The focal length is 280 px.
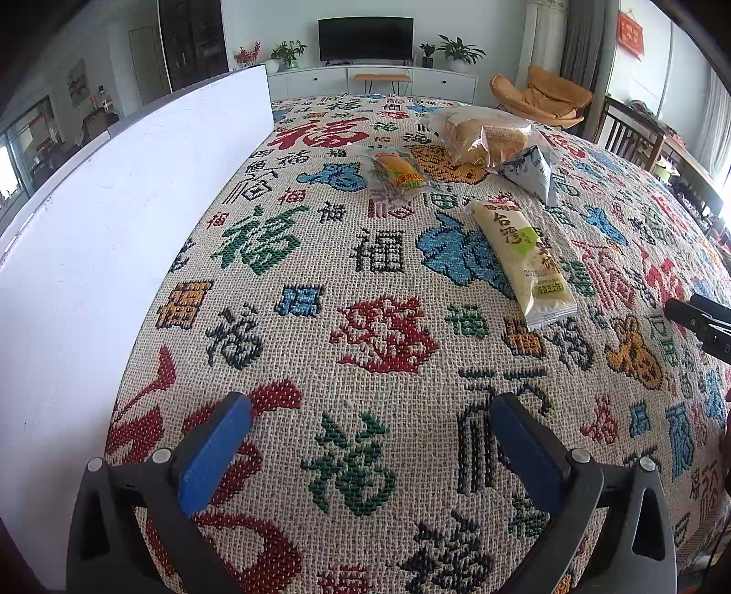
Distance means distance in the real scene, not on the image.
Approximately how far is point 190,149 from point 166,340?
14.1 centimetres

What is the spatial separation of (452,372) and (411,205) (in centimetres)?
12.6

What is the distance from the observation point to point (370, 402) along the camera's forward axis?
0.367 feet

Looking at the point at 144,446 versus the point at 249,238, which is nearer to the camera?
the point at 144,446

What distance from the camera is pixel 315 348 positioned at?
0.413 ft

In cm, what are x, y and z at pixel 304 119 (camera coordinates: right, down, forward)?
(-9.5, -28.5, 33.2)

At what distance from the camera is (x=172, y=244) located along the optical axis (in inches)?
6.15

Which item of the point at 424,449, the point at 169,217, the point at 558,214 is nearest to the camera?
the point at 424,449

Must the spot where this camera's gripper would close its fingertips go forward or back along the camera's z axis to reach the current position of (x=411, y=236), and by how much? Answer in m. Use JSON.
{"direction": "forward", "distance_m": 0.039}

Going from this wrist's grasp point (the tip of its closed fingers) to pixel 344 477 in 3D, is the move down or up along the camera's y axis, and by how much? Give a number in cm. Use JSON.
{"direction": "down", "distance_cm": 2.7}

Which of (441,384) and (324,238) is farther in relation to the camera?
(324,238)

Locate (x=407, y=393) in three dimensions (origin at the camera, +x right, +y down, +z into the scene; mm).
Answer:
(16, 33, 114)

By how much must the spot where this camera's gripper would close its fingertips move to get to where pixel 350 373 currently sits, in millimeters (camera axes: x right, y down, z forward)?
(-8, -10, -11)

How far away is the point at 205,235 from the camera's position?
6.97 inches

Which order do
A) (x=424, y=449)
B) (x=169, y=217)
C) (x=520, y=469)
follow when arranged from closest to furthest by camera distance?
(x=520, y=469)
(x=424, y=449)
(x=169, y=217)

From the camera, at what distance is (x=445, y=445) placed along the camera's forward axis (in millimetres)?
101

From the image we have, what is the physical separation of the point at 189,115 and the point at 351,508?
257 mm

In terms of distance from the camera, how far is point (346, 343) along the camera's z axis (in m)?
0.127

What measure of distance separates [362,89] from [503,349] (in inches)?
109.01

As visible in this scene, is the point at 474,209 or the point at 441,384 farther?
the point at 474,209

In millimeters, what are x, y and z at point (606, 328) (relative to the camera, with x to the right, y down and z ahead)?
(146, 8, 128)

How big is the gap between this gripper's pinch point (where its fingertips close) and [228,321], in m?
0.080

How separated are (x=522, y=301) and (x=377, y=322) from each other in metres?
0.076

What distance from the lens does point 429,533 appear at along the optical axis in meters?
0.080

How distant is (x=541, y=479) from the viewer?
62 mm

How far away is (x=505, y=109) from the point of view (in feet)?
4.485

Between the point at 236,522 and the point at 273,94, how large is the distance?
3.054m
